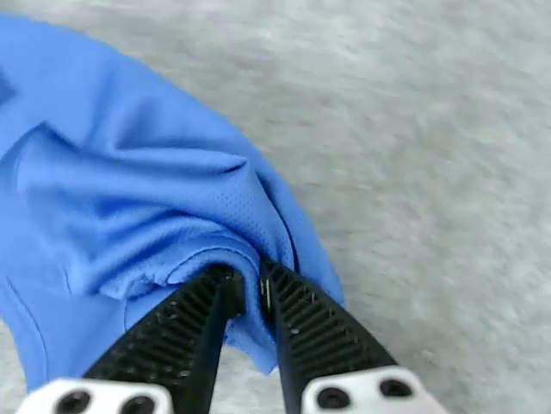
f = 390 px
<question>Seen from the camera, which is farther off, the point at (294, 103) or the point at (373, 376)?</question>
<answer>the point at (294, 103)</answer>
<question>Where along the depth axis is the point at (417, 166), counting from the camera in inches? No need to be exact.</question>
<answer>9 in</answer>
<question>So is the point at (306, 65) further from the camera than 4 in, would you say? (Y/N)</question>
<answer>Y</answer>
